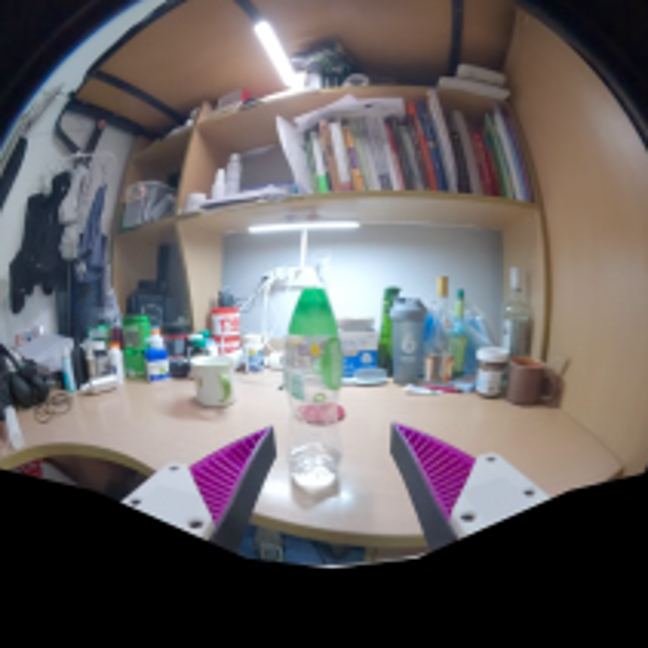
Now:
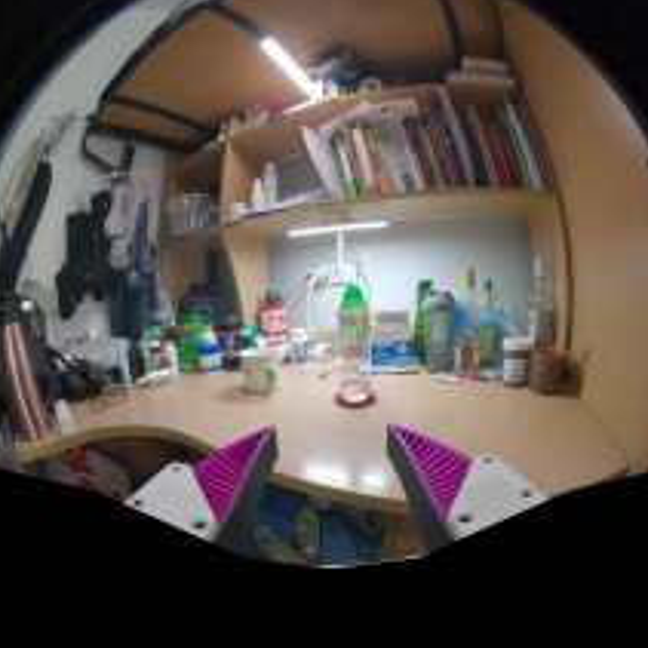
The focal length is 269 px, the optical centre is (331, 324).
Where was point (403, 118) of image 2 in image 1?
[386, 117]
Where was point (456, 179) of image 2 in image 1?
[436, 183]
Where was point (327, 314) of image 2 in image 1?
[283, 320]
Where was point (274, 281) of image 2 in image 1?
[228, 281]
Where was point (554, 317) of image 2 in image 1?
[529, 328]
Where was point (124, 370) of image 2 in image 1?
[68, 374]
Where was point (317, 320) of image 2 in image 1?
[274, 326]
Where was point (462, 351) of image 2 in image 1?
[433, 362]
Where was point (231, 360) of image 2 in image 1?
[180, 368]
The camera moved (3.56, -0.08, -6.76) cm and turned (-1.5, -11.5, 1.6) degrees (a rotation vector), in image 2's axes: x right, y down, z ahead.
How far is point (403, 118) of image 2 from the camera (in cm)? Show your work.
Same point in image 1: (386, 117)
Lens distortion: too large to triangulate
Depth ~ 56.5 cm
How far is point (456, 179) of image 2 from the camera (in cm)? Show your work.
Same point in image 1: (436, 183)
Lens distortion: too large to triangulate
Depth ~ 53.2 cm
